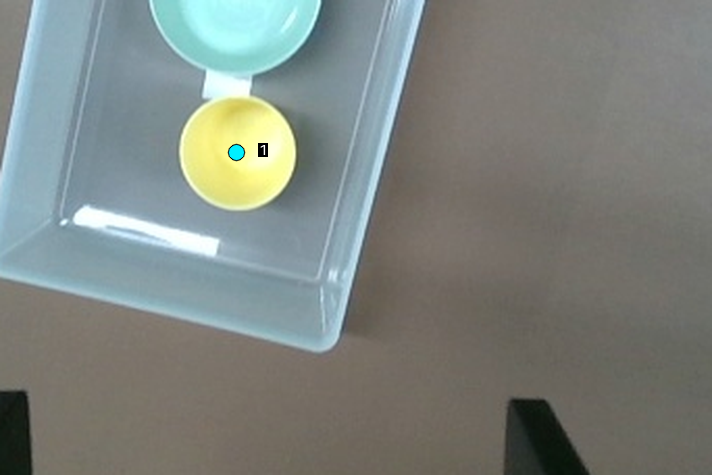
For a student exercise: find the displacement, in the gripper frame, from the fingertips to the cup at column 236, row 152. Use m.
left: 0.051, up: 0.015, forward: 0.421
